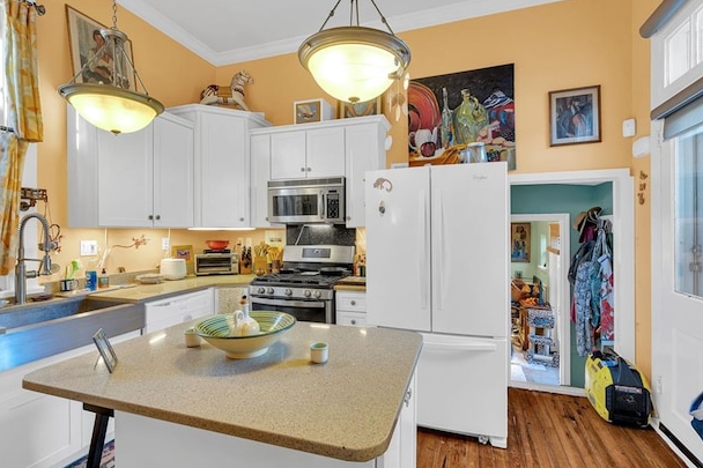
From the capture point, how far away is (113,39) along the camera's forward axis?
155 centimetres

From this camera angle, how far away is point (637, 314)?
256cm

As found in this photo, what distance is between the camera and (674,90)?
211 centimetres

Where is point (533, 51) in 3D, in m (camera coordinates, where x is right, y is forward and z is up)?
(1.51, 2.88, 1.52)

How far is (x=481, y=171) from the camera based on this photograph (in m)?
2.22

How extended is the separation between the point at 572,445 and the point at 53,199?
382 cm

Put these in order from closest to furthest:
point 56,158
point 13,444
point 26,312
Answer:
point 13,444 → point 26,312 → point 56,158

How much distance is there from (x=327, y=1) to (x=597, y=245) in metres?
3.03

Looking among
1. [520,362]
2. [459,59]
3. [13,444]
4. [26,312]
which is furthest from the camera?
[520,362]

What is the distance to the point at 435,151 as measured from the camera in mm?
3133

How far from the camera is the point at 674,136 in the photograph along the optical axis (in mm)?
2144

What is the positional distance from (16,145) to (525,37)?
3.73 meters

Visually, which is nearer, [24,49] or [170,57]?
[24,49]

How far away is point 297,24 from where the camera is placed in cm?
331

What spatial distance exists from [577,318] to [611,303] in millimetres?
281

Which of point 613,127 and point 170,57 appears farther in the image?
point 170,57

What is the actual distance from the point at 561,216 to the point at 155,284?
3.55m

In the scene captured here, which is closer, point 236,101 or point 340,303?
point 340,303

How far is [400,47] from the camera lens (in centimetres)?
111

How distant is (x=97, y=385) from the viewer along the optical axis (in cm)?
101

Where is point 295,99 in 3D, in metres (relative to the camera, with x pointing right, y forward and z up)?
(-0.58, 3.63, 1.39)

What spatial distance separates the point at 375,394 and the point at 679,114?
2511mm

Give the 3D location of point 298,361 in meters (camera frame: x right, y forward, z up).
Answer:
(-0.18, 1.20, -0.43)
